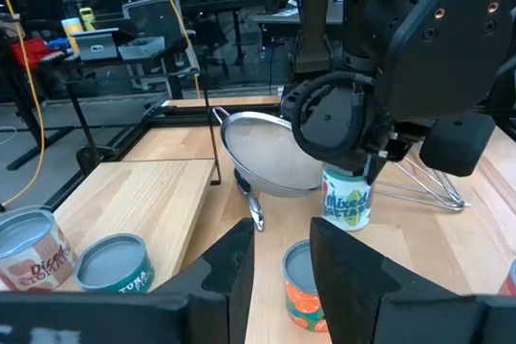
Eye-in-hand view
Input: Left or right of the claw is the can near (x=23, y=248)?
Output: left
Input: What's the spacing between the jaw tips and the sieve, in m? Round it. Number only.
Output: 0.35
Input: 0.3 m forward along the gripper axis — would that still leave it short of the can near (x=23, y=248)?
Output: nope
